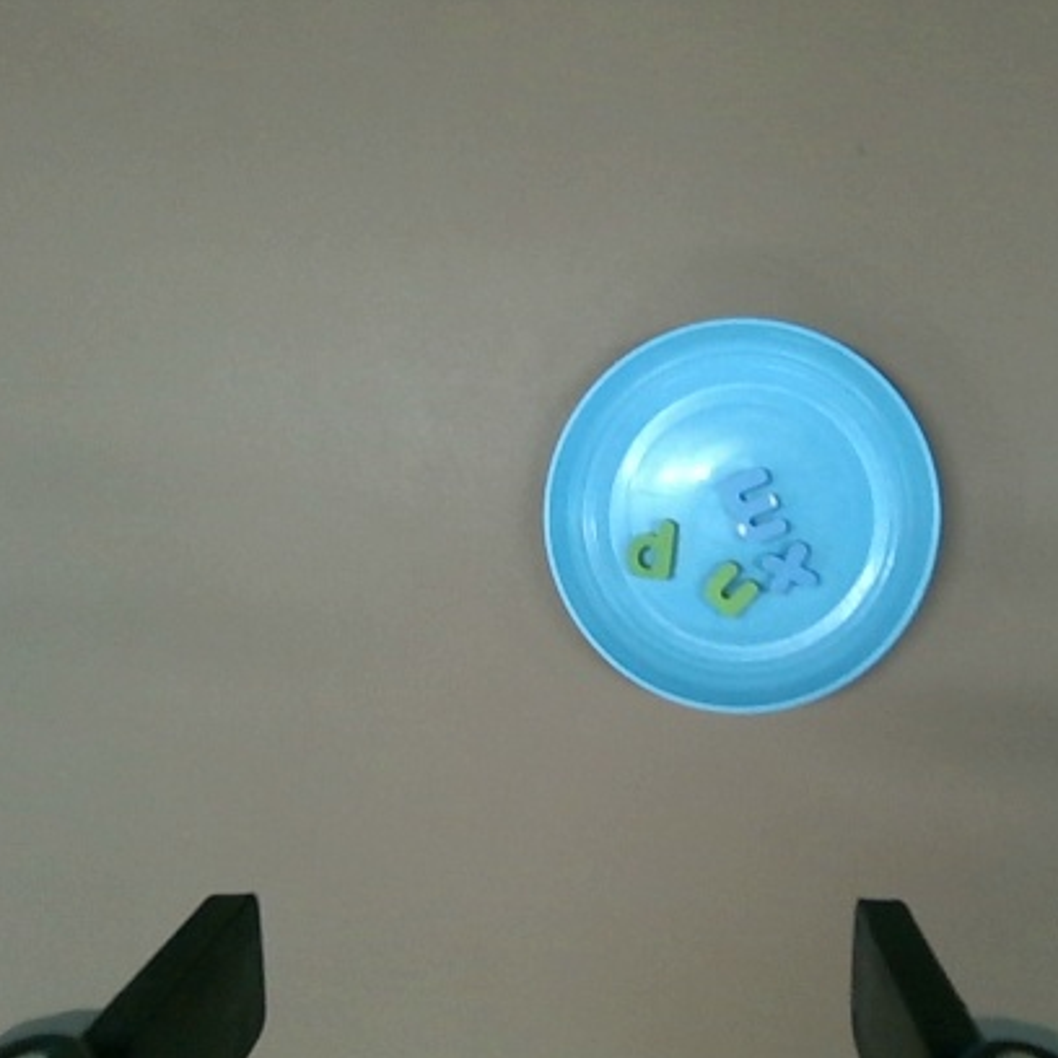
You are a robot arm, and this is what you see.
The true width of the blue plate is 7.9 inches.
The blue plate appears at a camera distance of 20.7 inches.
